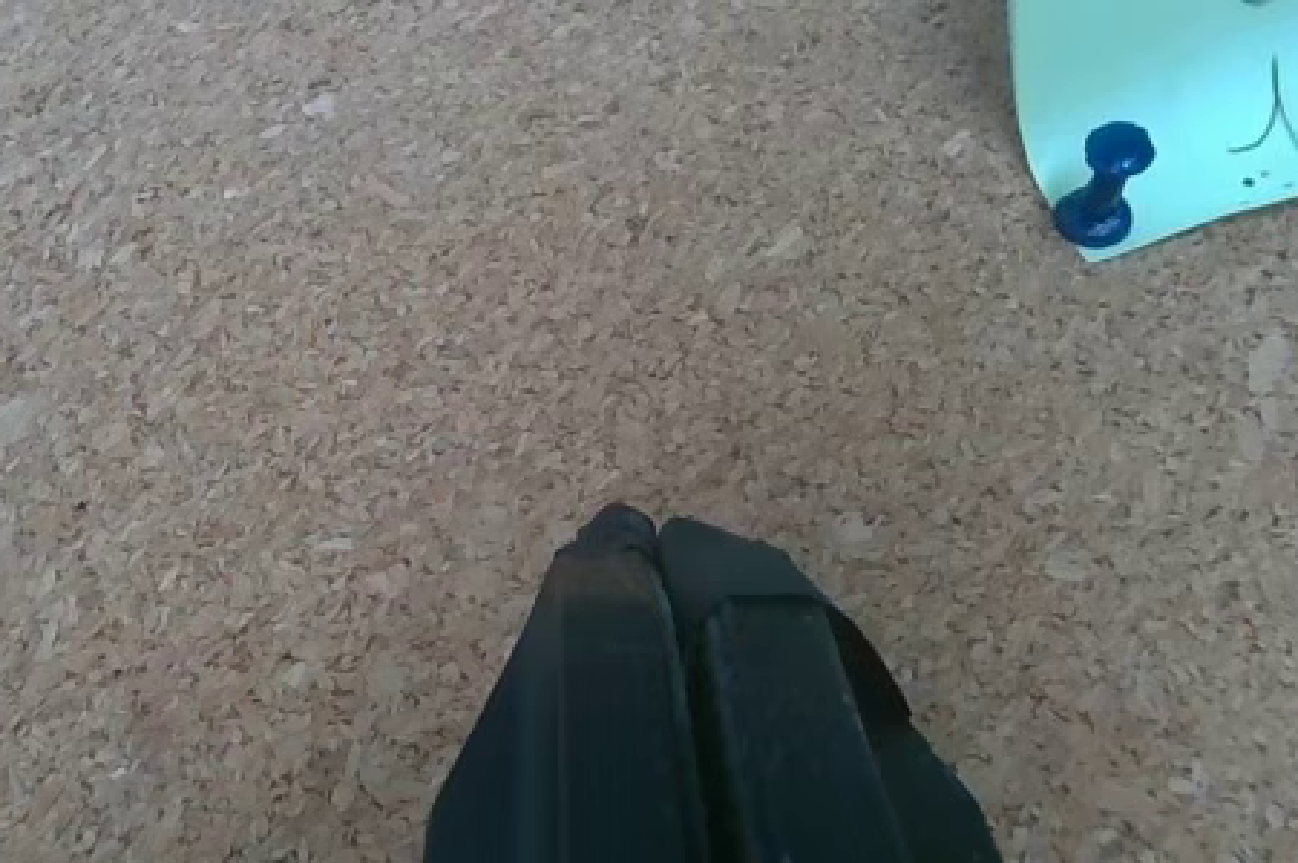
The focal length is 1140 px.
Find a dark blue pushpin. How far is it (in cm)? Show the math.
Position in the image: (1106, 199)
Edges: (1083, 244), (1124, 122)
Size in pixels = sqrt((1124 - 1083)^2 + (244 - 122)^2) = 129 px
True size: about 1.3 cm
Distance = focal length * true size / size in pixels = 1140 * 1.3 / 129 = 11.5 cm
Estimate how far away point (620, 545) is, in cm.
9.6
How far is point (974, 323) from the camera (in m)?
0.119
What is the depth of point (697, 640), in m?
0.073
